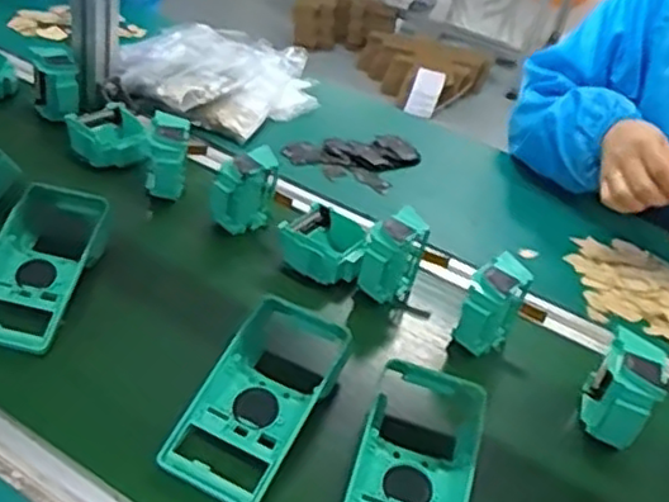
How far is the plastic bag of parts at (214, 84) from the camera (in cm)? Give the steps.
Opposite edges: (118, 53), (319, 105)
Real size ≈ 26.4 cm
Apparent size = sqrt((319 - 118)^2 + (105 - 53)^2) = 208 px
Focal length ≈ 770 px
Depth = focal length * real size / apparent size = 770 * 26.4 / 208 = 97.7 cm
